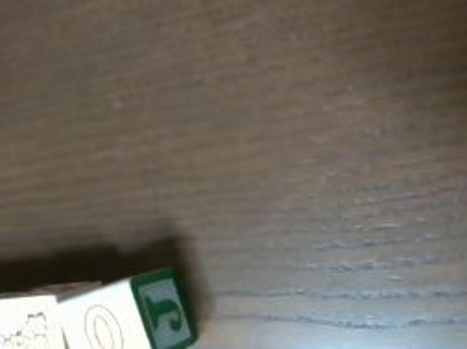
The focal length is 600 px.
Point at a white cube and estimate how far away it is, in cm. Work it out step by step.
Location: (128, 318)
Endpoints: (70, 343), (188, 308)
Size in pixels = √((188 − 70)² + (343 − 308)²) = 123 px
True size ≈ 4.1 cm
Distance = focal length × true size / size in pixels = 600 × 4.1 / 123 = 20.0 cm
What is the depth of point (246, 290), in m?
0.213
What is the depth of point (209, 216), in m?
0.214
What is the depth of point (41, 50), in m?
0.223
